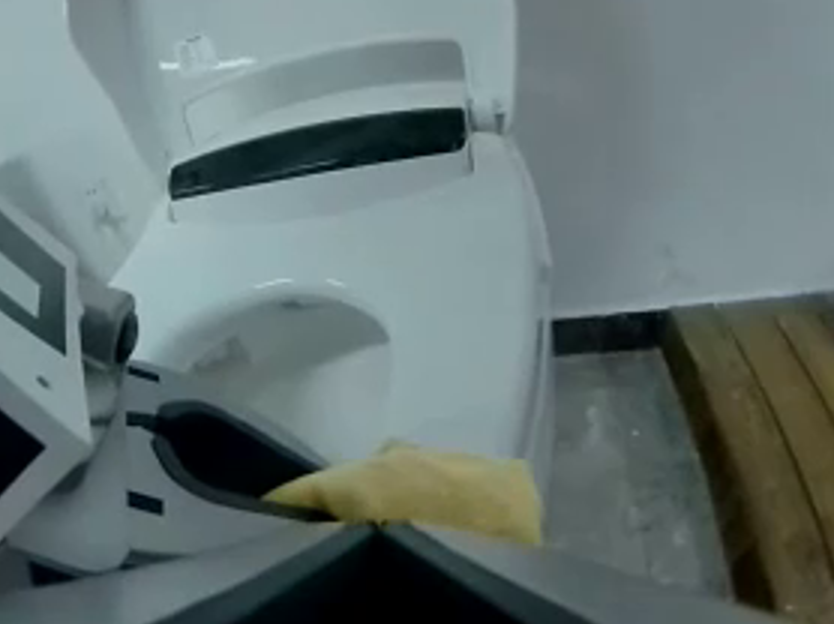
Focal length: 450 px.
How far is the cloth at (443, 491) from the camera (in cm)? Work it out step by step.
Physical size: about 8.7 cm
Edge pixels: (311, 474), (540, 504)
Size in pixels = sqrt((540 - 311)^2 + (504 - 474)^2) = 231 px
Depth = focal length * physical size / size in pixels = 450 * 8.7 / 231 = 16.9 cm
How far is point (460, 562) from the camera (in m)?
0.082
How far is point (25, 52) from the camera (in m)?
0.560
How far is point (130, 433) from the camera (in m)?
0.130
